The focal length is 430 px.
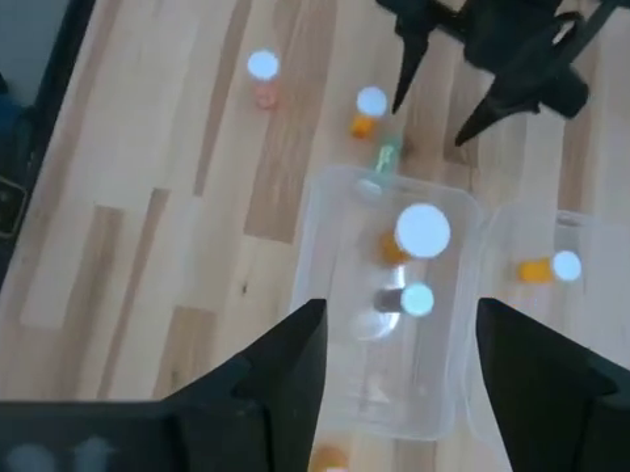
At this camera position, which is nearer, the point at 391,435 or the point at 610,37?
the point at 391,435

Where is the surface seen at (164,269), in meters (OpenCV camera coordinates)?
(-0.133, 0.030, 0.389)

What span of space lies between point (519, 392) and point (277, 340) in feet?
0.149

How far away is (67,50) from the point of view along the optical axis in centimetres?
41.6

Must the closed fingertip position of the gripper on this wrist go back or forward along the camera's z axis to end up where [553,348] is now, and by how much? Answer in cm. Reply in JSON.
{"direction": "back", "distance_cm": 3.8}

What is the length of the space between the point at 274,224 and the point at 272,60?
143 millimetres

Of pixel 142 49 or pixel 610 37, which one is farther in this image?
pixel 610 37

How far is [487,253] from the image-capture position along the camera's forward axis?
412 millimetres

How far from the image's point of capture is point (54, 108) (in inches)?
16.00

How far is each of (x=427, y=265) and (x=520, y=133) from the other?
180mm

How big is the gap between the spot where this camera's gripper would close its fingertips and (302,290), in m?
0.290

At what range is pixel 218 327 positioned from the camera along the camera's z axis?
0.384 metres

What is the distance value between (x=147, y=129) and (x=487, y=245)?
347 mm

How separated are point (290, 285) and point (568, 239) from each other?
11.46 inches

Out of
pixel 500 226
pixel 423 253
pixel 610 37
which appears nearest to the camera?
pixel 423 253

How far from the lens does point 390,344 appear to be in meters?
0.391

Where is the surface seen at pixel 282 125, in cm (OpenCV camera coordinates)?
(-3.0, -10.8, 41.9)

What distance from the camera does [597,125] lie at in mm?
444

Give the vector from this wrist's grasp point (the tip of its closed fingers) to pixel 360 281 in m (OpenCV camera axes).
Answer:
(0.024, 0.024, 0.291)

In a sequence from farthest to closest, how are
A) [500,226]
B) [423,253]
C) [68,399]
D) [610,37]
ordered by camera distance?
[610,37] > [500,226] > [68,399] > [423,253]

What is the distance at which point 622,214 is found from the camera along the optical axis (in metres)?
0.430

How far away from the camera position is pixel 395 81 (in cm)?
43.5

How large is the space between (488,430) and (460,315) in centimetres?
11.0

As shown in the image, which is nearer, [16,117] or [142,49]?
[16,117]

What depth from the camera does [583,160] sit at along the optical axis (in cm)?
43.6

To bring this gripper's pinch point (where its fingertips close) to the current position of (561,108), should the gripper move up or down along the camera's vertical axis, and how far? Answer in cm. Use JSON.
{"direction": "up", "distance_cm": 12.2}

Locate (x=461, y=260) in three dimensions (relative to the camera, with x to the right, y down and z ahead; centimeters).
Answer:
(14.5, 2.4, 40.9)
